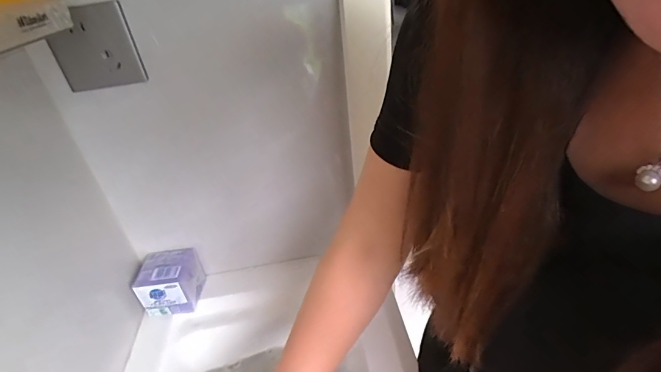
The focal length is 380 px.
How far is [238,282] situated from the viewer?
0.61m

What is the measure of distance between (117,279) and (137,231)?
7.4 centimetres

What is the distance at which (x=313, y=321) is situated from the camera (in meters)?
0.40

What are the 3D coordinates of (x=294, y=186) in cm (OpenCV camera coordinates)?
(-5.4, 0.1, 56.3)

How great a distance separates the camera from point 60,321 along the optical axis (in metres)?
0.47

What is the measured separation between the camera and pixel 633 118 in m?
0.15

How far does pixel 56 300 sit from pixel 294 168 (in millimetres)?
344

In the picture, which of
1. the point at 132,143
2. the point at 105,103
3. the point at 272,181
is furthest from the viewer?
the point at 272,181

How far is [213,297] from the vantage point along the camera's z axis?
58.7 cm

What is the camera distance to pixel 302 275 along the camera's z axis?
22.69 inches

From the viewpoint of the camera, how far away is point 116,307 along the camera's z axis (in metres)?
0.54

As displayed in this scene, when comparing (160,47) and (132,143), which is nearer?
(160,47)

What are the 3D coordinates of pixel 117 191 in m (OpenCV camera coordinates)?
(-0.293, 0.007, 0.522)

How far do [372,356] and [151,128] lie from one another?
15.81 inches

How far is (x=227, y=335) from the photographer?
571 mm

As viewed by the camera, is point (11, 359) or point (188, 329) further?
point (188, 329)

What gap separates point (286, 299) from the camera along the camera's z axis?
1.872ft

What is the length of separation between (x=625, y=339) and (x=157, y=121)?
0.50m

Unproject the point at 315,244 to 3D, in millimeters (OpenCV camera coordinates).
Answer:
(-23, 91, 596)

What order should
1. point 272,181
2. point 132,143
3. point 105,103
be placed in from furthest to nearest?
point 272,181 > point 132,143 > point 105,103

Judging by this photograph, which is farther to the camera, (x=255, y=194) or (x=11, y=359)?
(x=255, y=194)

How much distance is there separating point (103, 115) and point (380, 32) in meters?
0.35

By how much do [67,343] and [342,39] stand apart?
19.77 inches
